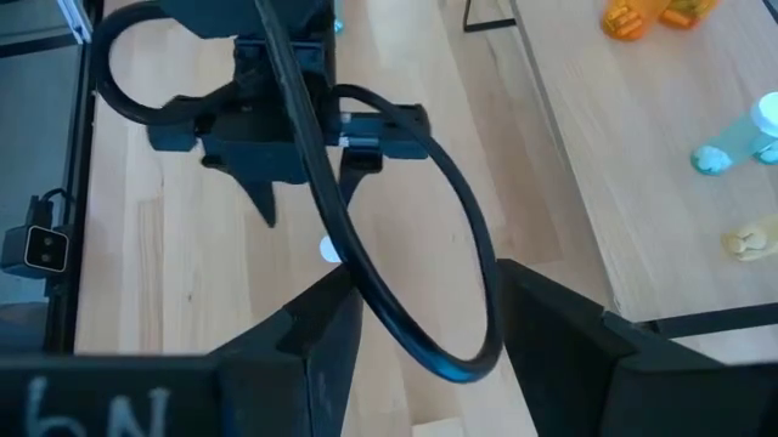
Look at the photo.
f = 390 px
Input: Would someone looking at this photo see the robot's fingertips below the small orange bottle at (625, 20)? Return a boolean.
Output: true
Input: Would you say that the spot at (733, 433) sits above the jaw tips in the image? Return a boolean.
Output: false
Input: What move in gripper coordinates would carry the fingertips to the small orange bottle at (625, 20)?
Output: 7.1 in right, 3.7 in up, 10.1 in forward
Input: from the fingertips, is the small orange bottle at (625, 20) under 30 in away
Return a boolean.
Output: true
